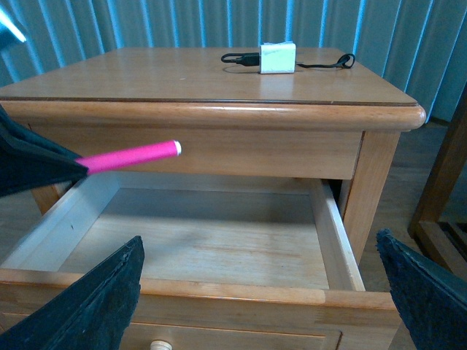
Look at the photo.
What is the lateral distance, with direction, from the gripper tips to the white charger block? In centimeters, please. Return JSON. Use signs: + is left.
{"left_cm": -5.0}
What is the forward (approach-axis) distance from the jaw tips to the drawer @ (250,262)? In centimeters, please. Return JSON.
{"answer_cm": 20.2}
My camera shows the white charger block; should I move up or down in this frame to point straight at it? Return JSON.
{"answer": "up"}
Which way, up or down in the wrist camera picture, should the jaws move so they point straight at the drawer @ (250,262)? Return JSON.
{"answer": "down"}
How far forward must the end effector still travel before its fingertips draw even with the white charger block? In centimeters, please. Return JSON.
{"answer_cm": 33.8}
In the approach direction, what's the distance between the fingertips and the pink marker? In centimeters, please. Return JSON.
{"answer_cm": 9.3}
